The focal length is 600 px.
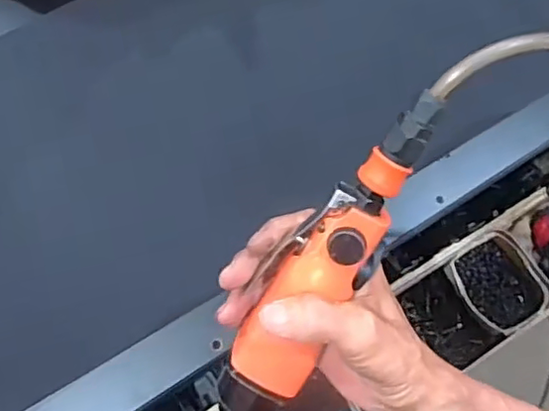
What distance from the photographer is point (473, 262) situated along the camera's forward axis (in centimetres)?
88.0

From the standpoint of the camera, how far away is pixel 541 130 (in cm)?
60.0

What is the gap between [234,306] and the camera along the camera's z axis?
39.2cm

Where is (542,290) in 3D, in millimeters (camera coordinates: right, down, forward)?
(366, 111, 849)

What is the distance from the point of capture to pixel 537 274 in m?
0.847

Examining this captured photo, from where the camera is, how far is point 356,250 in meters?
0.352

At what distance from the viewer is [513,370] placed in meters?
1.512

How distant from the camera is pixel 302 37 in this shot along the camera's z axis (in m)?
0.665

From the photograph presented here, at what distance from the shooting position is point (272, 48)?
664 millimetres

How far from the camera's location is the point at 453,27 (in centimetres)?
63.1

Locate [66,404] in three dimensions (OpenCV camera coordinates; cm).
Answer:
(-18.9, 17.7, 56.9)

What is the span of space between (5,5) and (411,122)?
575 mm

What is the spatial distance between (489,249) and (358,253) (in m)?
0.588

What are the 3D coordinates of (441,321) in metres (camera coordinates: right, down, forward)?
(0.231, 0.155, 0.865)
